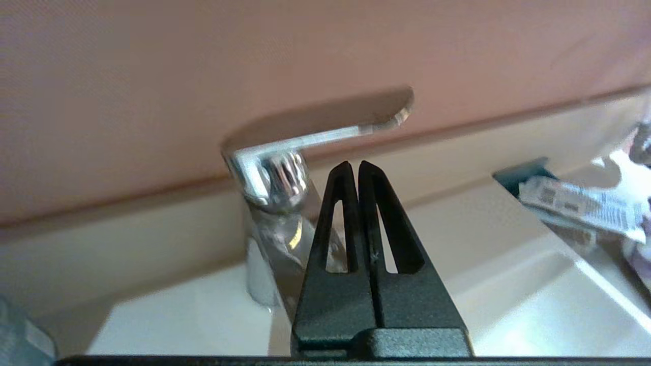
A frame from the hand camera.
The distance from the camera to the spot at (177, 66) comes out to 0.188 m.
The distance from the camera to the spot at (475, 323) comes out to 0.338 m.
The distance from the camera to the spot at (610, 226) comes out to 0.344 m.
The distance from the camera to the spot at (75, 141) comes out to 0.193 m.
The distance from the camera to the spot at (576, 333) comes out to 0.317 m.
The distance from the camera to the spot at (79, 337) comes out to 0.246 m.
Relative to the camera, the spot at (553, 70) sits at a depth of 0.335 m.
